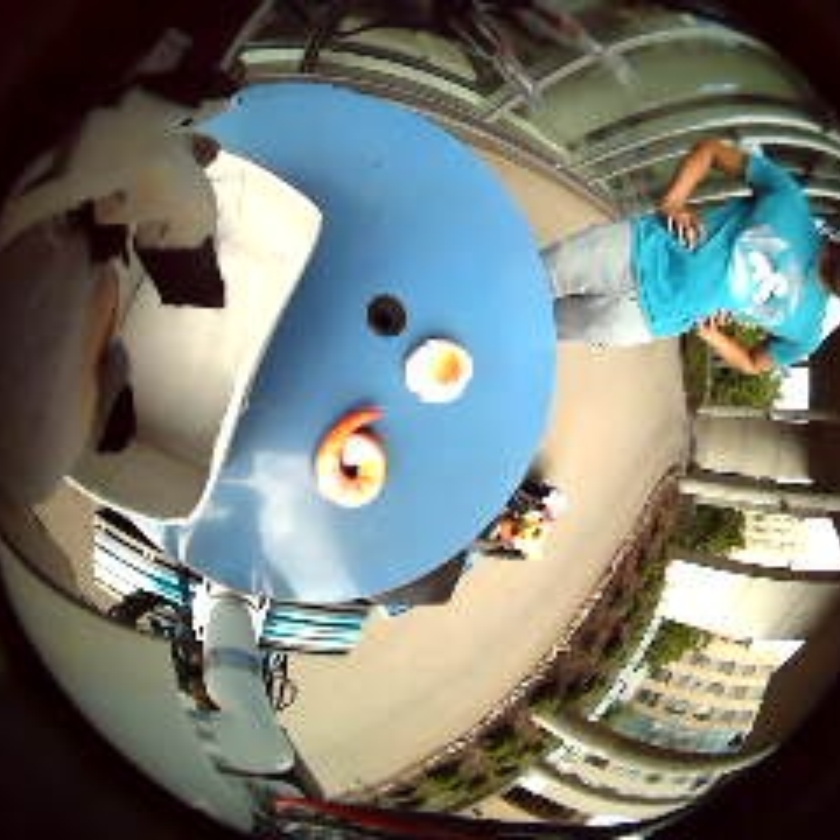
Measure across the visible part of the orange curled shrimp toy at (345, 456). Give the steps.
Actual size ≈ 9.8 cm
Endpoints: (316, 456), (383, 456)
Size in pixels = 383 - 316 = 67 px
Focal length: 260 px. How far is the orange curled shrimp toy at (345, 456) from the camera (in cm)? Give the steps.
Distance = focal length * actual size / size in pixels = 260 * 9.8 / 67 = 38.0 cm
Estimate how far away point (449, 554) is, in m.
0.53
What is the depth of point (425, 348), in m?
0.43
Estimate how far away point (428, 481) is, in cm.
49.1
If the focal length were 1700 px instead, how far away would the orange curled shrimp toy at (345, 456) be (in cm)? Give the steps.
Distance = focal length * actual size / size in pixels = 1700 * 9.8 / 67 = 248.7 cm
